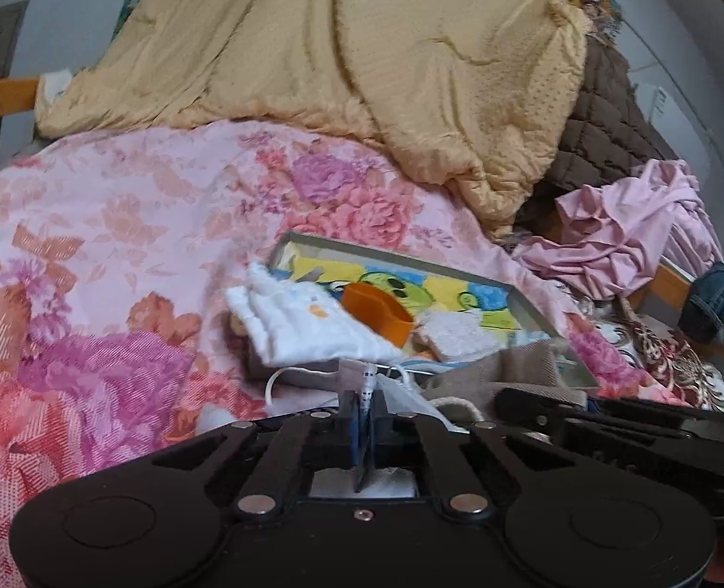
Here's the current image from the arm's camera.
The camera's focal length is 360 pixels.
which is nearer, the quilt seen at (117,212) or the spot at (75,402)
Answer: the spot at (75,402)
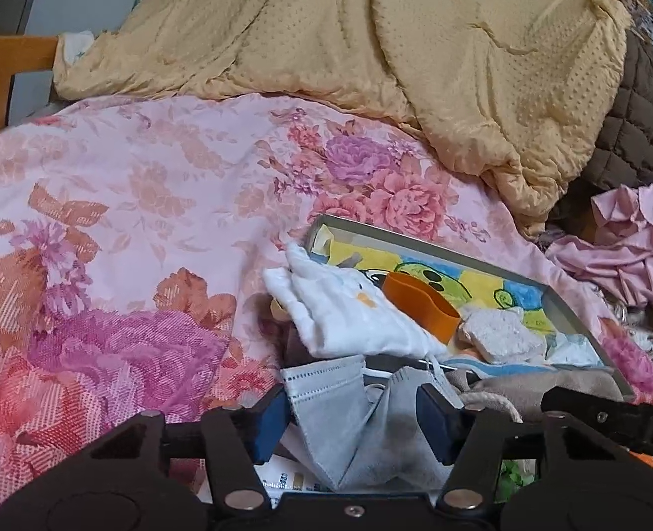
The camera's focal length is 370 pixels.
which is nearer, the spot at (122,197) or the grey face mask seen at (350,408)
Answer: the grey face mask seen at (350,408)
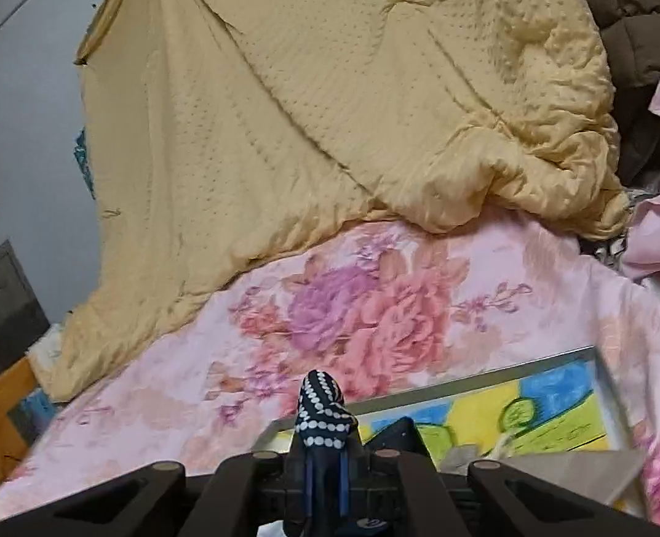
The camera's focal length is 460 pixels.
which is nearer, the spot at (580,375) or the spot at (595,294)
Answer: the spot at (580,375)
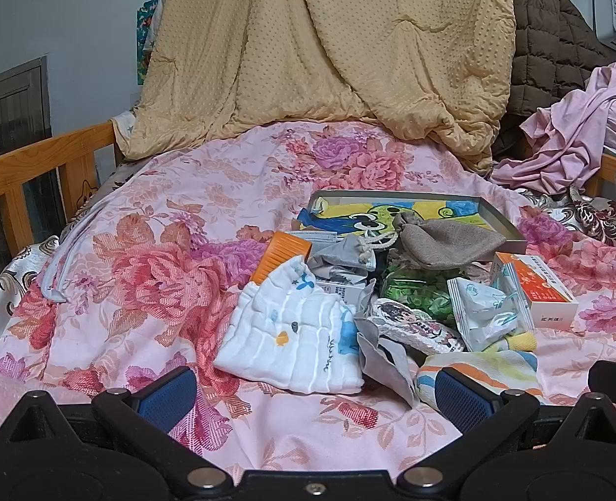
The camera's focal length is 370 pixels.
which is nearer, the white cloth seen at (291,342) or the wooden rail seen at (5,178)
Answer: the white cloth
